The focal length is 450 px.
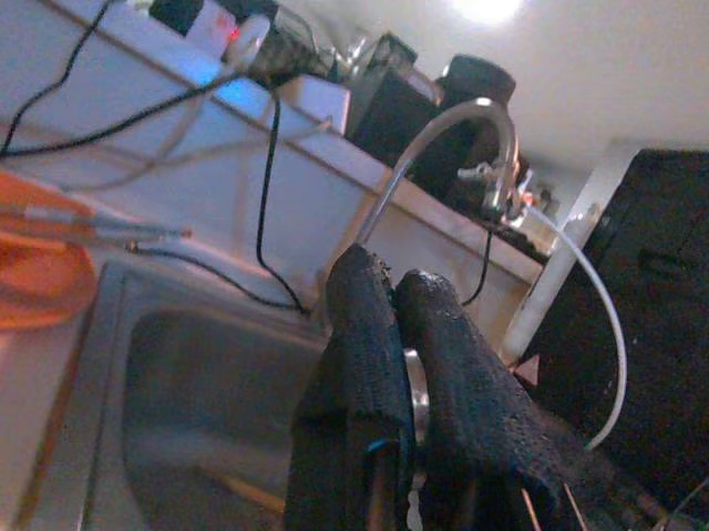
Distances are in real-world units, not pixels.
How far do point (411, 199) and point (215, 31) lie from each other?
12.73 inches

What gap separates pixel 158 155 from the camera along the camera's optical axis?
49.1 cm

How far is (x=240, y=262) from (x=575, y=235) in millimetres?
497

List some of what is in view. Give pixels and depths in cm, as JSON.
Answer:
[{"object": "thin silver metal utensil", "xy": [415, 389], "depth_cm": 6.7}]

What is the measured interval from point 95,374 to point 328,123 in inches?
14.52

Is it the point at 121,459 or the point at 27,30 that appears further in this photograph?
the point at 27,30

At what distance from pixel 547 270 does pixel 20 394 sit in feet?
2.187

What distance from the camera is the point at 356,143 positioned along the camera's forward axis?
0.698 m

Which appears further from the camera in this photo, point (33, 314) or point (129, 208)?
point (129, 208)

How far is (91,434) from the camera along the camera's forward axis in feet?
0.762

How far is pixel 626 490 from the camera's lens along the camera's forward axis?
20.32 inches

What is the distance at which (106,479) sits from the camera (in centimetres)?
20.9

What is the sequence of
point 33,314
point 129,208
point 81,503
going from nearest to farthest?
point 81,503, point 33,314, point 129,208

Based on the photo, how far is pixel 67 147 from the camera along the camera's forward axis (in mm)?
450

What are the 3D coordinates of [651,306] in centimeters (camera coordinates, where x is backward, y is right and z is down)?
(-56.0, 37.5, 4.5)

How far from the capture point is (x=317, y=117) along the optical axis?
20.61 inches

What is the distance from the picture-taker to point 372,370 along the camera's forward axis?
65 millimetres

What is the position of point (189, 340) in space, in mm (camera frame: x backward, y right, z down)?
(-465, -172, 72)
